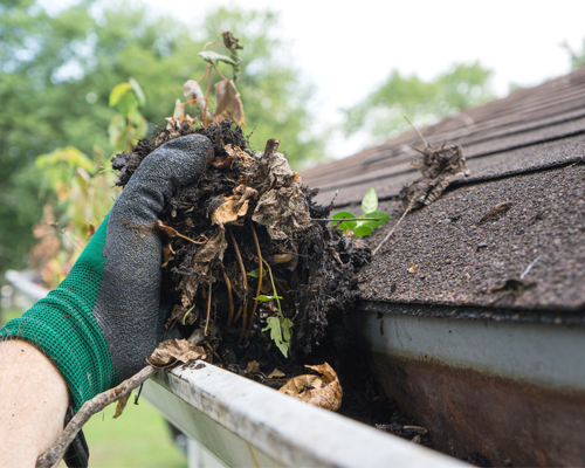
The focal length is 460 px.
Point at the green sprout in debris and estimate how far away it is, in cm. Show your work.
Pixel: (279, 319)
Edges: (265, 262), (287, 356)
Size in pixels = √((287 - 265)² + (356 - 262)²) = 97 px
Real size ≈ 5.7 cm
Distance from the camera = focal length × real size / size in pixels = 460 × 5.7 / 97 = 27.0 cm
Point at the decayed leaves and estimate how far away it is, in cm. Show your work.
Pixel: (281, 198)
Edges: (274, 140), (287, 238)
Size in pixels = √((287 - 274)² + (238 - 140)²) = 99 px
Real size ≈ 5.8 cm
Distance from the camera = focal length × real size / size in pixels = 460 × 5.8 / 99 = 26.9 cm
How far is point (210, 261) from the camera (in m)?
0.265
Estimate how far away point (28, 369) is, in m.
0.241
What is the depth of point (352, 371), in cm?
27.2
